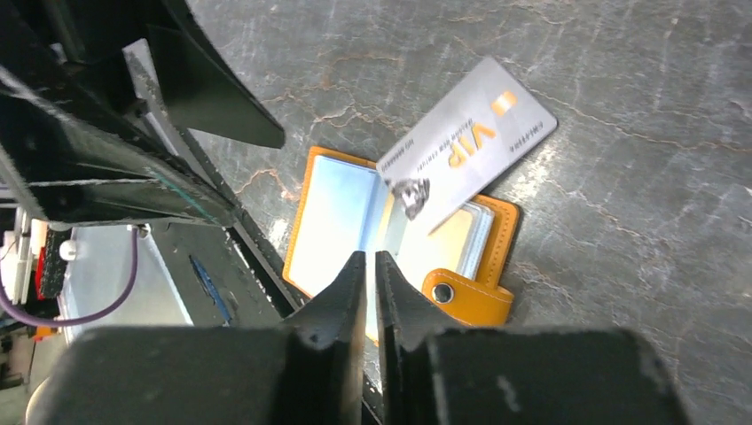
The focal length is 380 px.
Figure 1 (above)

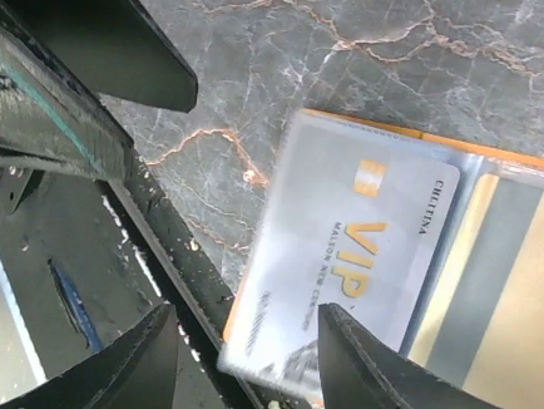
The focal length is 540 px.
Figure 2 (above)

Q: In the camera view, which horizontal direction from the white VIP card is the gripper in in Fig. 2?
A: Left.
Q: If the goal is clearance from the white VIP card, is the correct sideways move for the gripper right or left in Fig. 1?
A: Left.
